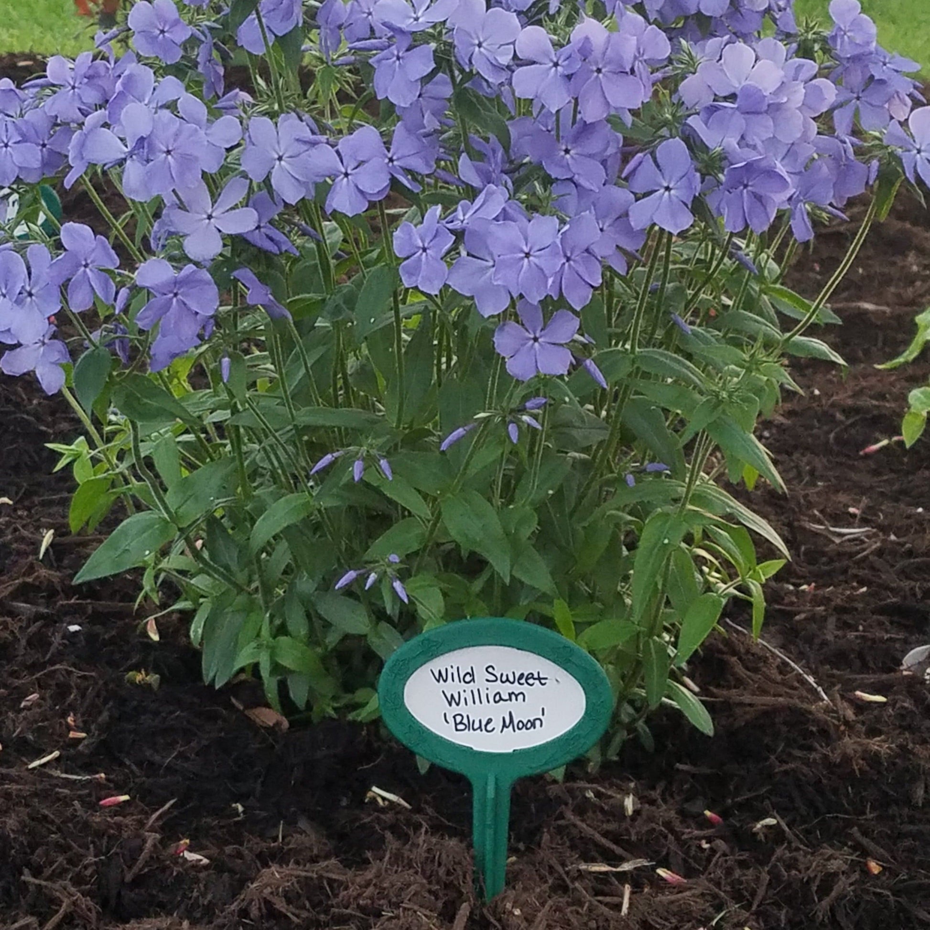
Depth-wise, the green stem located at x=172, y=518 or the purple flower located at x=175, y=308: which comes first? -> The nearer one is the purple flower.
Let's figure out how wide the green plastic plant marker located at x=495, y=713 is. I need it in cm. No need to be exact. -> Around 7 centimeters across.
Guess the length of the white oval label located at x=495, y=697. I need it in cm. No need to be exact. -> Estimated 6 centimeters.
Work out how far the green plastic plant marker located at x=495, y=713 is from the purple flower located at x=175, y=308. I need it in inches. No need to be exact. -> Just about 7 inches.
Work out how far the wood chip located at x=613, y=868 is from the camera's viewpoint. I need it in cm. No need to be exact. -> Somewhere near 67 centimeters.
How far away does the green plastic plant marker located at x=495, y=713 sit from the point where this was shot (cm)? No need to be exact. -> 59 centimeters.
